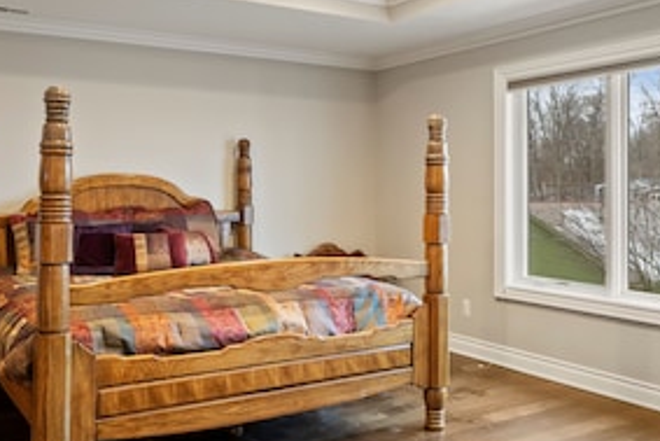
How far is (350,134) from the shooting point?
5984 millimetres

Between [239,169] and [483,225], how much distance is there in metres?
1.88

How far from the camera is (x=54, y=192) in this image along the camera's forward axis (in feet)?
8.52

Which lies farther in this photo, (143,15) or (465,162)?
(465,162)

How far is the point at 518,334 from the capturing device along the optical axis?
4853mm

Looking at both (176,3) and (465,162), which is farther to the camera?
(465,162)

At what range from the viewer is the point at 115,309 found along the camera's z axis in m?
3.07

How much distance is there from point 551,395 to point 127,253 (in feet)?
8.85

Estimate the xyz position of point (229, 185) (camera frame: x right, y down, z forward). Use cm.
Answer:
(-79, -28, 539)

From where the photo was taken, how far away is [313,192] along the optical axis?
5810mm

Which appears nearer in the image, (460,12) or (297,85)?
(460,12)

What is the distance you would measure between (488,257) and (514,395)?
1.11 m

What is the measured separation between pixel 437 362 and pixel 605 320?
4.20ft

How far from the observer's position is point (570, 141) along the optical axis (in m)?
4.69

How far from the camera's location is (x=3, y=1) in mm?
3995

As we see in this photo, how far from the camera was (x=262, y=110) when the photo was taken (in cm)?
552

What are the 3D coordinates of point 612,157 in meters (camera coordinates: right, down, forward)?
(1.74, -0.40, 4.41)

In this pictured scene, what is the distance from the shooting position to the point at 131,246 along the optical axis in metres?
4.25

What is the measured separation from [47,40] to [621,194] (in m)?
3.86

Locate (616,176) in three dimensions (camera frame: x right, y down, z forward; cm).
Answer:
(177, -28, 440)

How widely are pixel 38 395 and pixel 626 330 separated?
3248 mm
